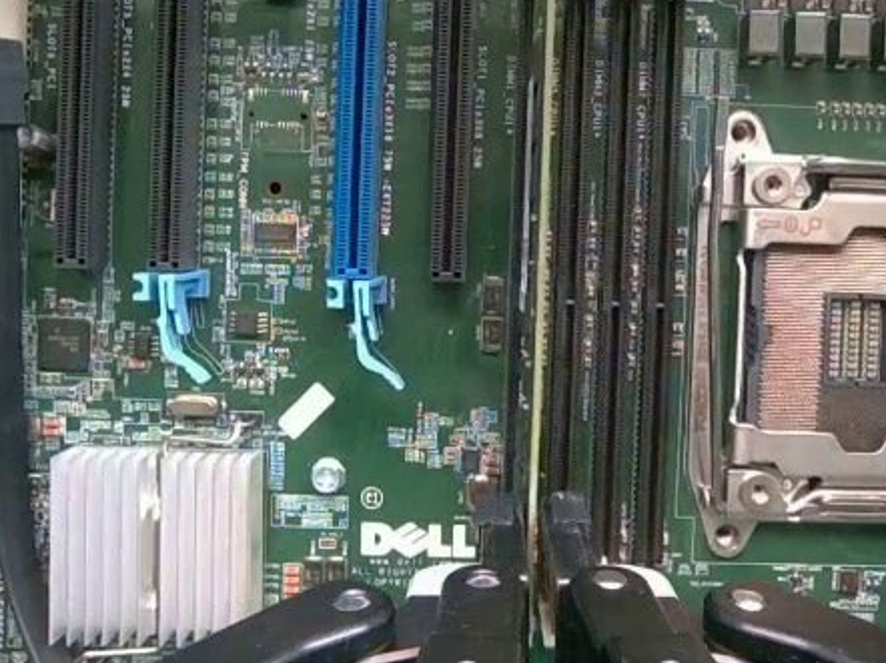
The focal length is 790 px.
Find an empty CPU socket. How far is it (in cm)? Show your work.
Position in the image: (856, 333)
Edges: (852, 522), (858, 159)
Size in pixels = √((858 - 852)² + (522 - 159)²) = 363 px
True size ≈ 8.3 cm
Distance = focal length × true size / size in pixels = 790 × 8.3 / 363 = 18.1 cm
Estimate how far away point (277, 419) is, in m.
0.181
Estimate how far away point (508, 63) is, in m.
0.181
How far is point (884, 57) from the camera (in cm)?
17.6
